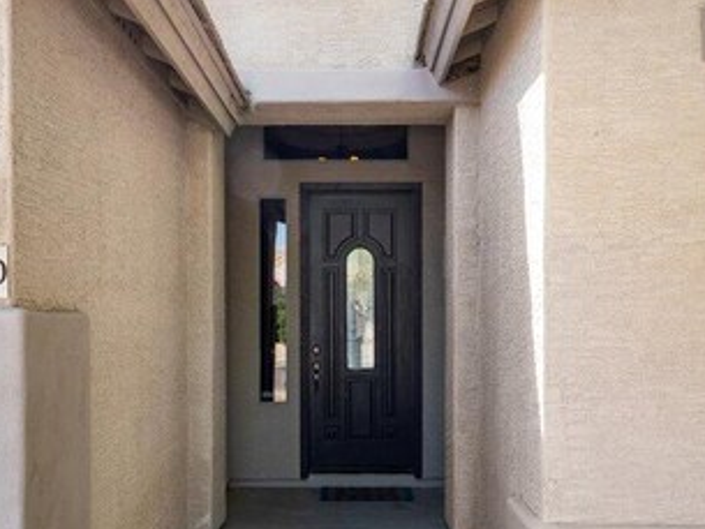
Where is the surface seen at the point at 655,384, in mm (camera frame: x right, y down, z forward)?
(1491, 594, 4326)

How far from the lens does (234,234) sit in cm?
910

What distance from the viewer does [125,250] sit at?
514 centimetres

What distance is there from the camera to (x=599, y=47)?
445 centimetres

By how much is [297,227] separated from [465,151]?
108 inches

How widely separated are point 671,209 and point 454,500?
334 centimetres

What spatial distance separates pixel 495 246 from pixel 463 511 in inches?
85.8

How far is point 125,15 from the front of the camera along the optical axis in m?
4.74

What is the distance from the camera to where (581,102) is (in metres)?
4.43

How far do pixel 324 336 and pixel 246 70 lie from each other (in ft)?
10.2

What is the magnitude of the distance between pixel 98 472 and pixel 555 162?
110 inches

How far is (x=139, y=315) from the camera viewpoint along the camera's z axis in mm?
5481

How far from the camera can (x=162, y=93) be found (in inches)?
245

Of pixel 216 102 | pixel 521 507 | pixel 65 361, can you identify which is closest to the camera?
pixel 65 361

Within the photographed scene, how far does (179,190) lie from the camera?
6.91 m

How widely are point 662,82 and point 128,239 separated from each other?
3.05m

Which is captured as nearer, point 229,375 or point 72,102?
point 72,102

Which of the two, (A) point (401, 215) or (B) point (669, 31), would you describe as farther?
(A) point (401, 215)

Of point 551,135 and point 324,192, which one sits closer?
point 551,135

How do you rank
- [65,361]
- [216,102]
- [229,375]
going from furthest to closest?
[229,375]
[216,102]
[65,361]

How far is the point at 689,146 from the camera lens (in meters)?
4.39

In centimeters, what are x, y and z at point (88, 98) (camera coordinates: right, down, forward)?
(-131, -82, 445)

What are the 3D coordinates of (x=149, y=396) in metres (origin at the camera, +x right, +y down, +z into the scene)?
(-1.32, 0.86, 5.72)
